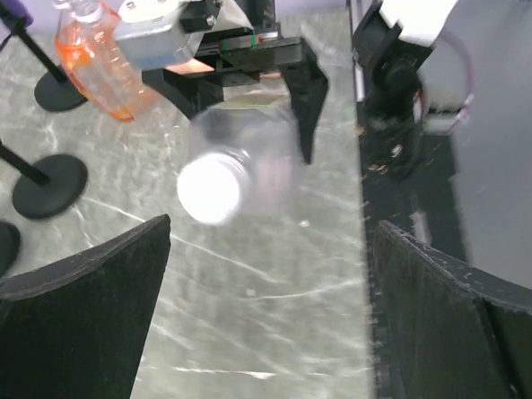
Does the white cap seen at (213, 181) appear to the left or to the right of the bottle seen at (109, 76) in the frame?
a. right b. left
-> a
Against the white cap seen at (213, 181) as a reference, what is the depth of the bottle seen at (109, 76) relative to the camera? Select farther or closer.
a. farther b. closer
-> a
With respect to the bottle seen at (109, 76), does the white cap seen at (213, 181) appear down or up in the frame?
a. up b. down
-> b
